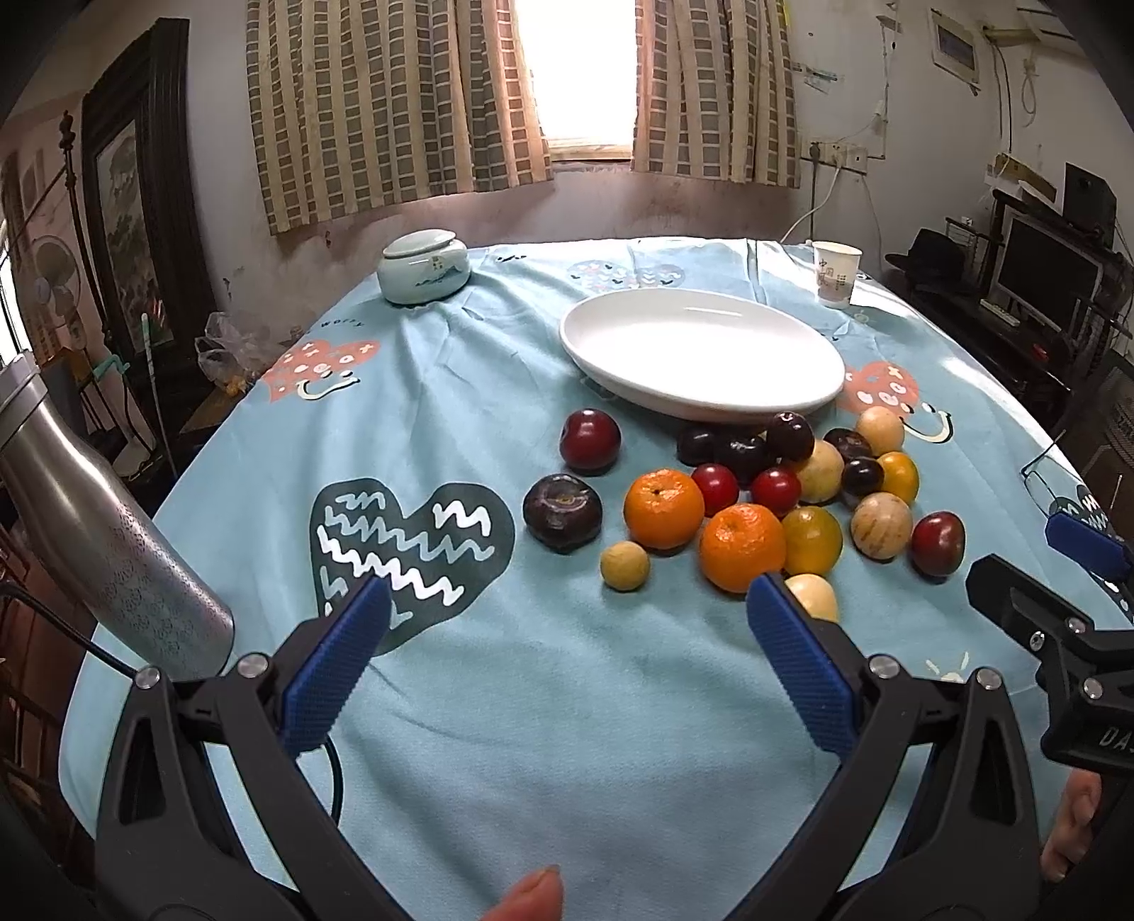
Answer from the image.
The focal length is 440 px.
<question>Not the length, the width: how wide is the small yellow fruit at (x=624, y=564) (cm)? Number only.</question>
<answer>2.5</answer>
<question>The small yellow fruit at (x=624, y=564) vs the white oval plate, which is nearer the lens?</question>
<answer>small yellow fruit</answer>
